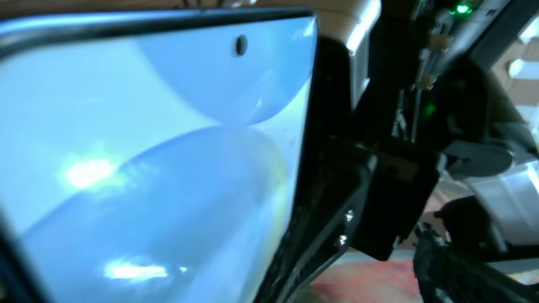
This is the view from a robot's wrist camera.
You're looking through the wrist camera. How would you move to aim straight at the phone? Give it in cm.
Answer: Move 1.4cm left and 6.3cm up.
